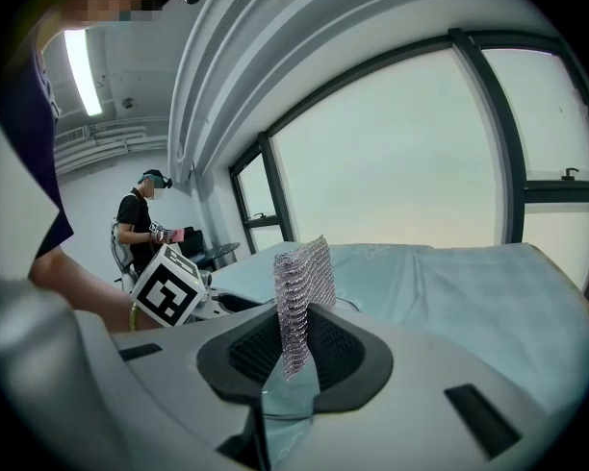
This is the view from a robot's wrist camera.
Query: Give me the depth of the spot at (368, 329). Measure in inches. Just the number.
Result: 2.4
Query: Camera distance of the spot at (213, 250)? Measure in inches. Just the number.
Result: 69.0
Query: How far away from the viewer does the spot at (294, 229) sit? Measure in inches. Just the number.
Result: 58.3
